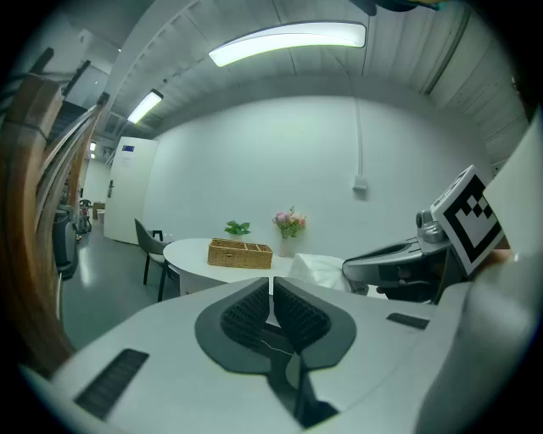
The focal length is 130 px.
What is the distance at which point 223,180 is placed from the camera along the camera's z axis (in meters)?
1.16

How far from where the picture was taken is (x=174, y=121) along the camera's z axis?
65.92 inches

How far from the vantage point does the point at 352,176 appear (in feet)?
2.63

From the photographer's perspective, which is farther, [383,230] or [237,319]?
[383,230]

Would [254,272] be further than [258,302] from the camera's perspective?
Yes

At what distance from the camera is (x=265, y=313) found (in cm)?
9.4

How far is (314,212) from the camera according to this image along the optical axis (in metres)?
0.89

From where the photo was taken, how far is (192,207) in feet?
4.25

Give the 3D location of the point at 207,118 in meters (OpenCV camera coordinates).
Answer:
(-0.842, -1.300, 1.342)

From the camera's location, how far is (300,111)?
93.9 cm

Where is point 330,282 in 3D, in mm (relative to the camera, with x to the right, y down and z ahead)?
(78, 88, 150)

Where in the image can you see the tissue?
[322,269]

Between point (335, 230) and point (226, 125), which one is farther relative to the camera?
point (226, 125)

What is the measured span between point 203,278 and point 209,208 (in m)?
0.91

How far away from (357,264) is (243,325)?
0.14m

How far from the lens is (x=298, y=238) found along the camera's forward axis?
88.6cm

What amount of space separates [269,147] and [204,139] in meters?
0.92

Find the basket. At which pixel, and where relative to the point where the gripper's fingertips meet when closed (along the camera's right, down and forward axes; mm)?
(239, 253), offset (-155, 120, 463)

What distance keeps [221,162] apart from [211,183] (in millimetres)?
235
